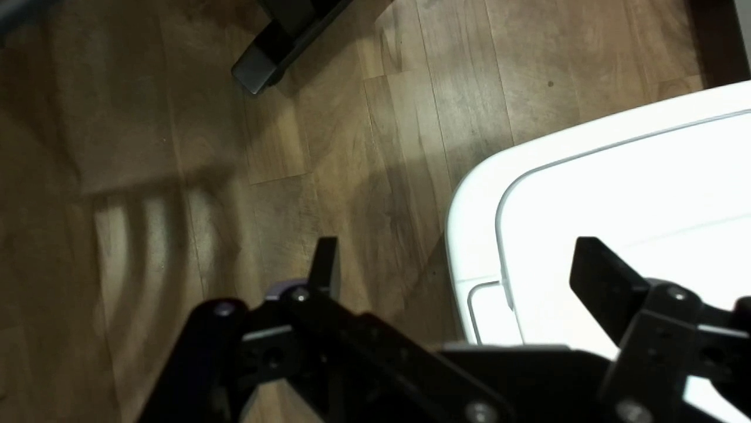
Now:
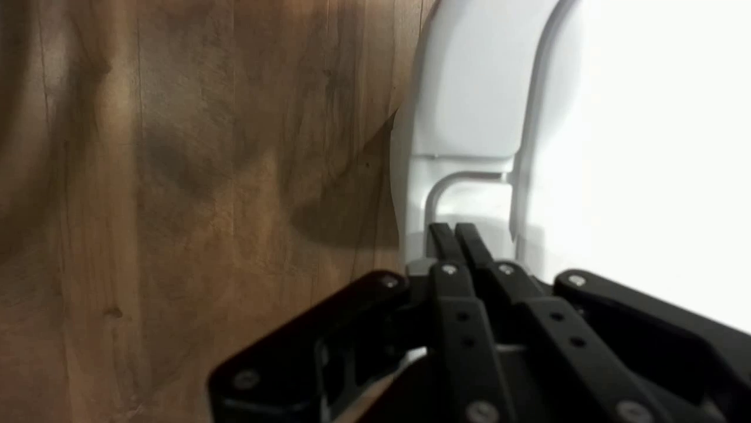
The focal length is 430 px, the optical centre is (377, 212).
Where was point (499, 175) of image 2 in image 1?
[498, 281]
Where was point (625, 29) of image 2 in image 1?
[529, 210]
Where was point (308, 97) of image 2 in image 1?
[378, 234]
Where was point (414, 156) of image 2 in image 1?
[456, 282]
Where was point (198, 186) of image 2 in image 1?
hidden
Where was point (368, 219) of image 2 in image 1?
[445, 316]
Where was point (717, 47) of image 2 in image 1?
[571, 207]
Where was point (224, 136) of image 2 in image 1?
hidden
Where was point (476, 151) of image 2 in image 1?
[482, 274]
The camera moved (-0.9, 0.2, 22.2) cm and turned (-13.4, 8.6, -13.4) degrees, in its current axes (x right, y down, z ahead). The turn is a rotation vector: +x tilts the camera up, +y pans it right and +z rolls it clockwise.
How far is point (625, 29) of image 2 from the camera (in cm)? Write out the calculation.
Match in image 1: (529, 210)
Lens distortion: small
With the camera's turn undone = (529, 210) rotated by (13.4, -8.6, 13.4) degrees = (470, 138)
Disparity in x = 470 - 625 = -155 px
Pixels from centre = 470 - 377 = 93 px
Depth = (focal length * move right - pixels from centre * move ahead) / disparity = (430 * (-0.9) - 93 * 22.2) / (-155) = (-387 - 2064.6) / (-155) = -2451.6 / (-155) = 15.8 cm
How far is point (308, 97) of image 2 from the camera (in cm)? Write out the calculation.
Match in image 1: (378, 234)
Lens distortion: small
With the camera's turn undone = (378, 234) rotated by (13.4, -8.6, 13.4) degrees = (319, 125)
Disparity in y = 125 - 97 = 28 px
Pixels from centre = 125 - 212 = -87 px
Depth = (focal length * move down - pixels from centre * move ahead) / disparity = (430 * 0.2 - (-87) * 22.2) / 28 = (86 - (-1931.4)) / 28 = 2017.4 / 28 = 72.0 cm
